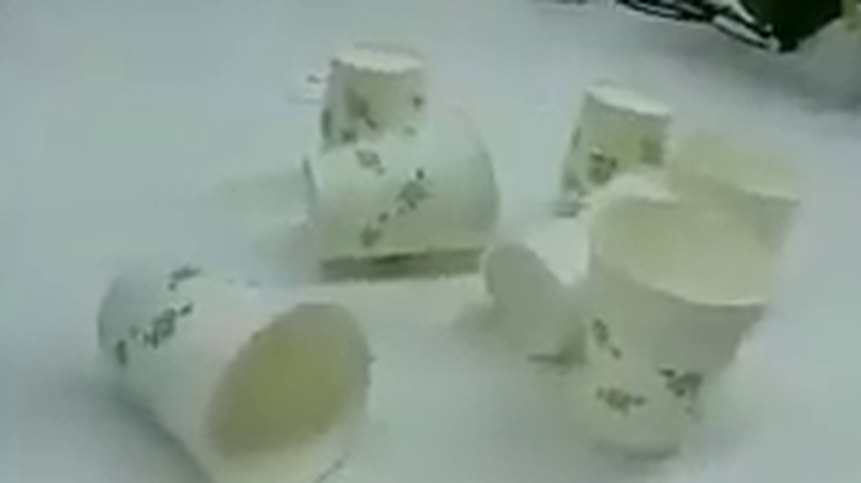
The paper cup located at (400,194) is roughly 0.057 m across.
